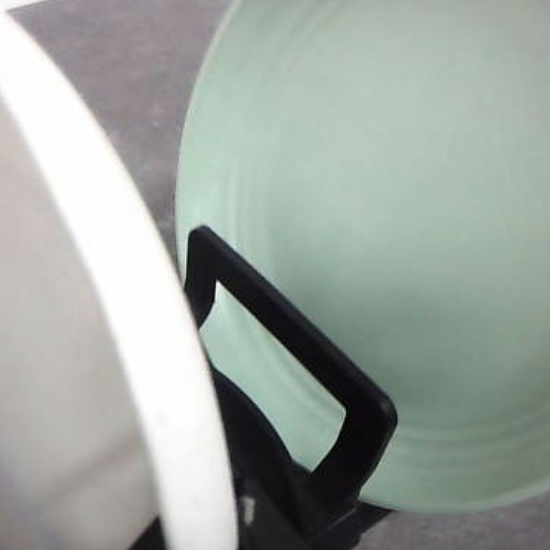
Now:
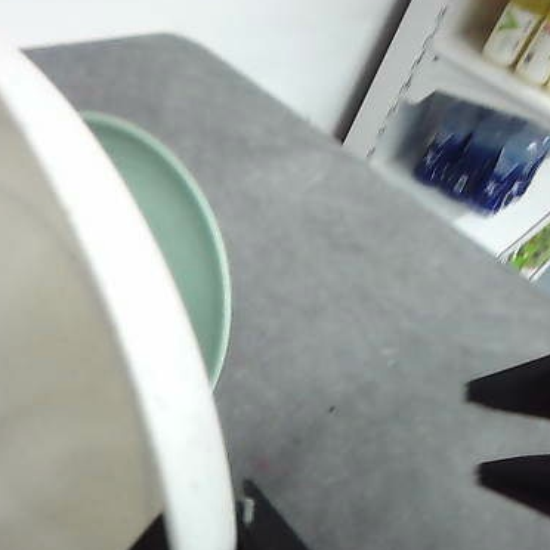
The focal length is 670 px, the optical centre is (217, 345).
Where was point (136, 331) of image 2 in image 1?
moved
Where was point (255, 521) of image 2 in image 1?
on the gripper
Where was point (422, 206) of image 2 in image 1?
out of view
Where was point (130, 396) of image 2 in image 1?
moved
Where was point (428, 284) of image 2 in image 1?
out of view
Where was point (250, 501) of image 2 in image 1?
on the gripper
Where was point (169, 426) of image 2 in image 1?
moved
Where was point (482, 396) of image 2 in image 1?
out of view
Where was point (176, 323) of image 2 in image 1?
moved
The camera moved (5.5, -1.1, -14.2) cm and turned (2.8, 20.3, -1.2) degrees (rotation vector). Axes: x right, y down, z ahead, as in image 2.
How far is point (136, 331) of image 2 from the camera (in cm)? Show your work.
Same point in image 1: it moved, so can't triangulate
Depth by eye ≈ 8.0 cm
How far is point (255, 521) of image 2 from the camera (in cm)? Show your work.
Same point in image 1: it moves with the camera, so can't triangulate
Depth by eye ≈ 10.8 cm
